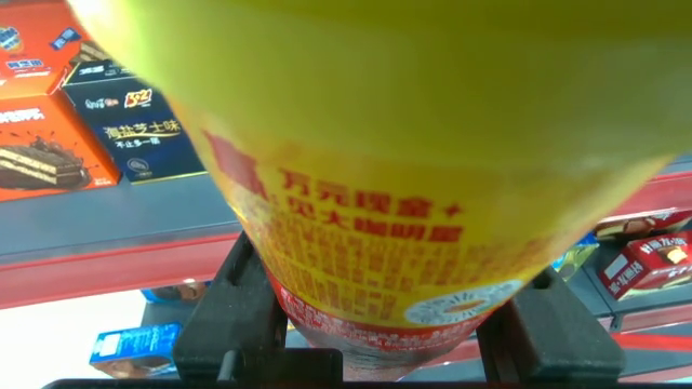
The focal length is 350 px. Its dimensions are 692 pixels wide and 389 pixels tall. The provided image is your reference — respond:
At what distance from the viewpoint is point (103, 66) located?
0.871 ft

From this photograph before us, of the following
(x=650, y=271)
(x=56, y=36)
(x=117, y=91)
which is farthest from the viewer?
(x=650, y=271)

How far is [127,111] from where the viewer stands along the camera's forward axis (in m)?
0.273

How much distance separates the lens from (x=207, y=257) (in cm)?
29.5

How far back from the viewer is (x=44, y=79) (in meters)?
0.266

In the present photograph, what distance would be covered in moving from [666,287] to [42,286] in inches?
36.76

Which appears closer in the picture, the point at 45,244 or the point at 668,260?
the point at 45,244

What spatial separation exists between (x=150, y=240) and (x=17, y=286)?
0.363 feet

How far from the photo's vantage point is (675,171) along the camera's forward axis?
326mm

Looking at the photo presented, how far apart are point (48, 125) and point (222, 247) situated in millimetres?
161

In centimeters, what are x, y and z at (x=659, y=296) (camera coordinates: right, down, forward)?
(58.7, 19.0, 66.9)

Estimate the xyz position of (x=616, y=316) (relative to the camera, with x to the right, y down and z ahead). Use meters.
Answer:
(0.496, 0.221, 0.652)

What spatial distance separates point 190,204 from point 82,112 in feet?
0.339

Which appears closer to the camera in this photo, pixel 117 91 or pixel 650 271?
pixel 117 91

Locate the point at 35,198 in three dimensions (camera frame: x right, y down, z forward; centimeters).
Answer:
(-27.8, 0.2, 31.7)

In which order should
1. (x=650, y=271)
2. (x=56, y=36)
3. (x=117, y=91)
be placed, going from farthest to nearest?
1. (x=650, y=271)
2. (x=56, y=36)
3. (x=117, y=91)

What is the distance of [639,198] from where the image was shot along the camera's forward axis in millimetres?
327

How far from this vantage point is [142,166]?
31.2cm

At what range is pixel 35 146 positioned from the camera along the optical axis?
0.930 ft

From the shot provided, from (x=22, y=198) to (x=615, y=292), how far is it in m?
0.870

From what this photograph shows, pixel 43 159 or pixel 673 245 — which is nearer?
pixel 43 159

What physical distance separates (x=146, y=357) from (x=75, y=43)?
431 mm

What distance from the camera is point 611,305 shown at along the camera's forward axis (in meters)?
0.659
